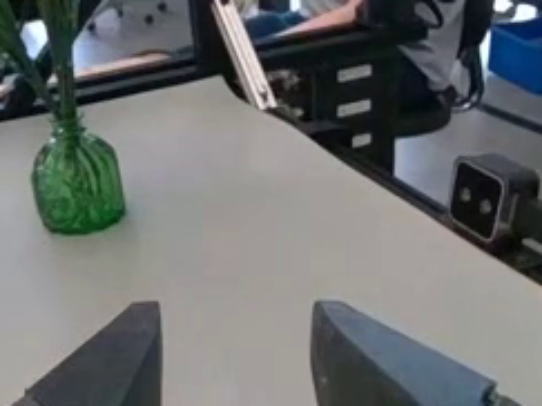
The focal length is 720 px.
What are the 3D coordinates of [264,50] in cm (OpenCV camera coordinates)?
(-1.0, -17.3, 83.1)

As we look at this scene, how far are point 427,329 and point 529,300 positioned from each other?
0.214 ft

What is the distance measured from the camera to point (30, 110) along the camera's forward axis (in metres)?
0.753

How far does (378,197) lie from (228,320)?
0.183 meters

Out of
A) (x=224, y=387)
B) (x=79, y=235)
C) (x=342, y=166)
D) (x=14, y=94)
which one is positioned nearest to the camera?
(x=224, y=387)

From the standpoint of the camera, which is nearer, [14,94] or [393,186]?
[393,186]

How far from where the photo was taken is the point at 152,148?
0.652m

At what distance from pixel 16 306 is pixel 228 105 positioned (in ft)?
1.216

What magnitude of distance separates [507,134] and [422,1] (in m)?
1.825

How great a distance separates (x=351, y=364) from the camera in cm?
9.0

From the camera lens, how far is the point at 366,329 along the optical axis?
0.312 ft

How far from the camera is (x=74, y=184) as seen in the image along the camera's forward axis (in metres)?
0.500

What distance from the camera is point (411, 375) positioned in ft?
0.266

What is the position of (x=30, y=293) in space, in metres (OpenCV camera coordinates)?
(-0.155, 0.058, 0.447)

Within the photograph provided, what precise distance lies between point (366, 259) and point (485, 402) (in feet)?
1.304

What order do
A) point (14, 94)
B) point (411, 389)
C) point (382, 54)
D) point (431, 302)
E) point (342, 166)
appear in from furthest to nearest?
1. point (382, 54)
2. point (14, 94)
3. point (342, 166)
4. point (431, 302)
5. point (411, 389)

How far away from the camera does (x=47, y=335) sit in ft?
1.328

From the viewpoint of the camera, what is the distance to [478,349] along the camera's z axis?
1.267ft

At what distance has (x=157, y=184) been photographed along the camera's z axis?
58.7 cm

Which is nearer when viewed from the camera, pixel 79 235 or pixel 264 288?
pixel 264 288

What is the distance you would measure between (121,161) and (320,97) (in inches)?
12.50

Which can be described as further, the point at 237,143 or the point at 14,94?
the point at 14,94

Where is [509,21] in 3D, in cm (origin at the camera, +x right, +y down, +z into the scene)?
(99.9, -77.1, 324.8)
